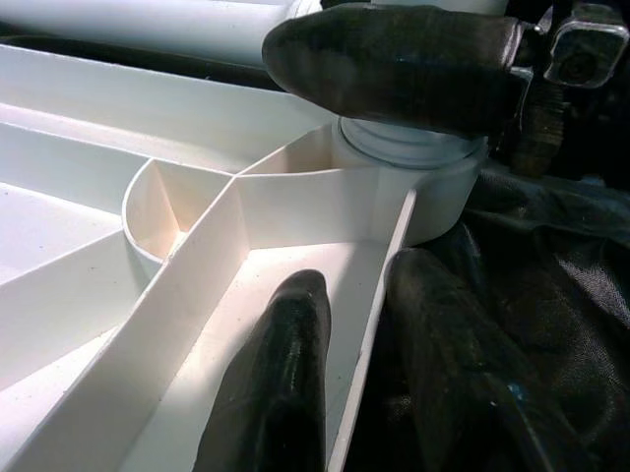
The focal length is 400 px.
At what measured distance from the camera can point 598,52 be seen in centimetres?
8.5

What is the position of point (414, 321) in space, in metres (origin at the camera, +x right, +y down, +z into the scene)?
(0.018, 0.016, 0.075)

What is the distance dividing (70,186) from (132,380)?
4.04 inches

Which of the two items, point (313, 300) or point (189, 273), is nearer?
point (313, 300)

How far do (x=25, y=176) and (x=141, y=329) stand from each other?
118 mm

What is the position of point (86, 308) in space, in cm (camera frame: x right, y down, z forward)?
(-7.1, 2.2, 12.2)

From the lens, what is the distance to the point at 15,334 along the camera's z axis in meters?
0.11

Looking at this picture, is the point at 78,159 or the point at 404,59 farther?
the point at 78,159

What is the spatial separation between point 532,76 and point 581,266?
0.07m

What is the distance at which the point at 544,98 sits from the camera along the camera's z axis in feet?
0.31

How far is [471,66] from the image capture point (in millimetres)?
88

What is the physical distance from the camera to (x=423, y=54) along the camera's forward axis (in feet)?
0.30

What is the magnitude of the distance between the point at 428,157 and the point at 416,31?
3.9cm

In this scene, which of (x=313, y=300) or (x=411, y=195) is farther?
(x=411, y=195)

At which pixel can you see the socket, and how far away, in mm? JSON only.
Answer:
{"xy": [413, 167], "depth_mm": 124}

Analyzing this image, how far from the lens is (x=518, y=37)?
0.09 meters

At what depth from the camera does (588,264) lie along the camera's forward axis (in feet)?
0.42

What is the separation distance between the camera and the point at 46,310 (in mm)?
114
